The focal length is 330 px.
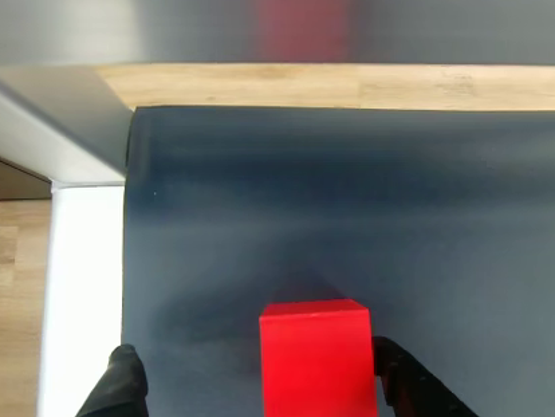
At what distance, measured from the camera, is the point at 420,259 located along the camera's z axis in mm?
159

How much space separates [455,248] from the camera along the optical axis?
0.523ft

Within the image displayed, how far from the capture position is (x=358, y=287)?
0.157 m

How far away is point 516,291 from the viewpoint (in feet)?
0.502

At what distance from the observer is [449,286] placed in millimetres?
155

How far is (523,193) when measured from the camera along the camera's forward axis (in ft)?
0.541

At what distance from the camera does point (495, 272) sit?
0.156 m

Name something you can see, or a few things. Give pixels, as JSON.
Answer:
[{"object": "white strip", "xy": [82, 322]}, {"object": "red cube", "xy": [317, 364]}]
